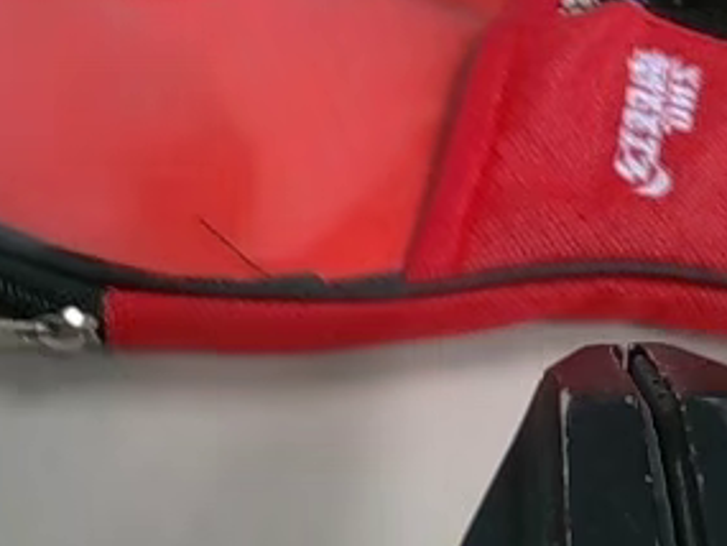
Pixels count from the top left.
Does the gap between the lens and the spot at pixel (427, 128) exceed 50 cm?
No
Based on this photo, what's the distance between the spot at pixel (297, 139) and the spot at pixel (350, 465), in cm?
My estimate is 6.6 cm.
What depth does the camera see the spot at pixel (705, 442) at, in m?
Somewhere near 0.068 m.
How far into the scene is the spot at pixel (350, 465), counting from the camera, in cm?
It's about 18.9 cm away.
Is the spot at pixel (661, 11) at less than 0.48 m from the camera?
Yes
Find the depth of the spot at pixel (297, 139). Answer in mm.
Looks like 207 mm.
